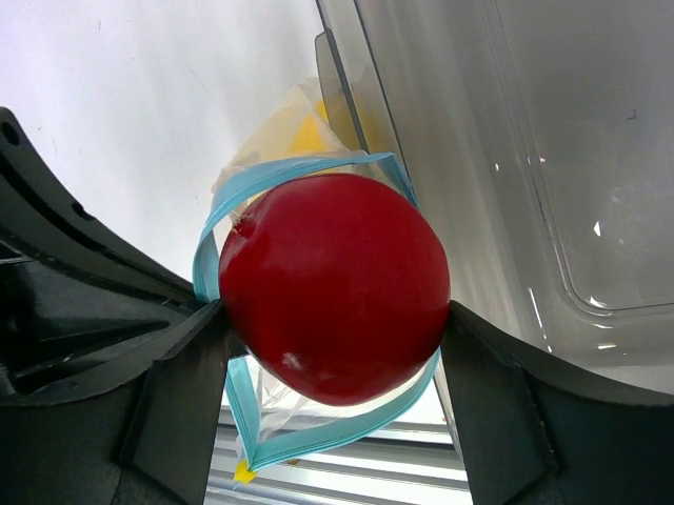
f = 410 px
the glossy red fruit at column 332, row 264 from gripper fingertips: 0.040 m
